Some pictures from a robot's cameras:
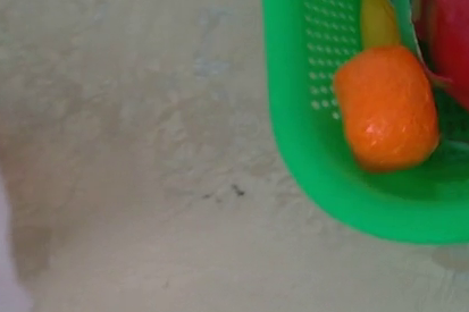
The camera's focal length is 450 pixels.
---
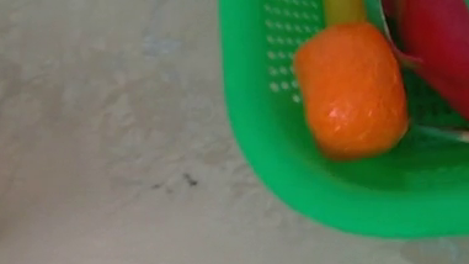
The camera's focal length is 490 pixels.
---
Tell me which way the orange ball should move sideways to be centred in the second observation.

left

